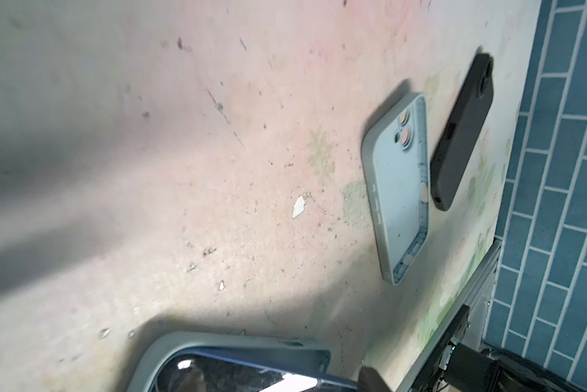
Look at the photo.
Question: For a person standing where the camera is and facing the same way, which hand, left or right, is farther from the pale grey-blue silicone case at pixel (397, 174)?
Answer: Left

Question: If the gripper is at the image centre, which way, right or left, must it move in the image to reach the black case at pixel (476, 95)?
Answer: Right

Question: Which side edge of the image is the black case at pixel (476, 95) close to, right or left?
Answer: Right

